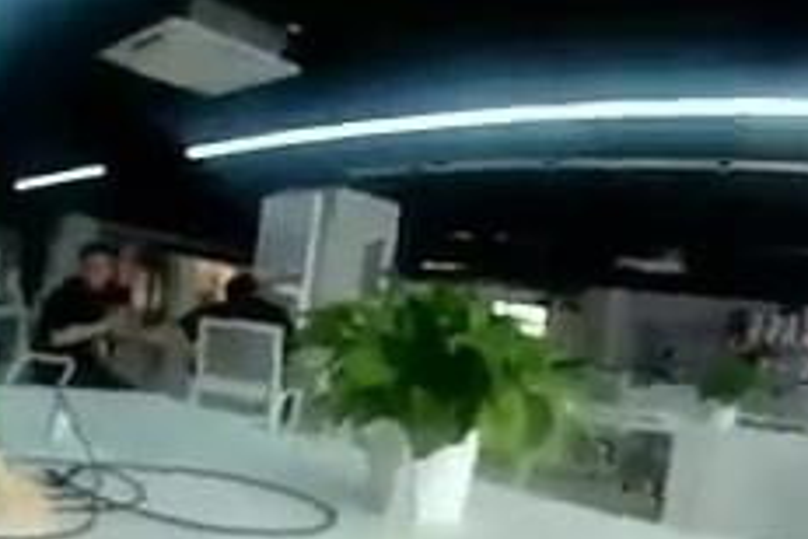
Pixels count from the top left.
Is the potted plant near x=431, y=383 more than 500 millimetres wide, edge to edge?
no
